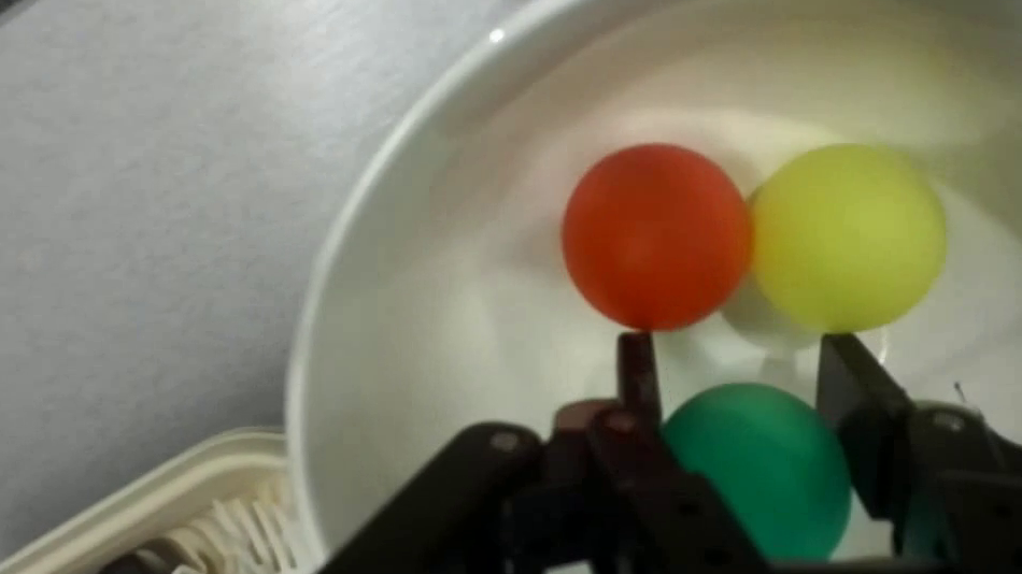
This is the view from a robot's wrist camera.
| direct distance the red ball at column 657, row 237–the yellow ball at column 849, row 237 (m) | 0.040 |
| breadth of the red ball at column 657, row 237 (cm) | 4.1 |
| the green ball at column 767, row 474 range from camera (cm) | 15.0 |
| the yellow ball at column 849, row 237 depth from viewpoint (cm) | 16.5 |
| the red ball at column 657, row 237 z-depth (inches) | 6.4 |
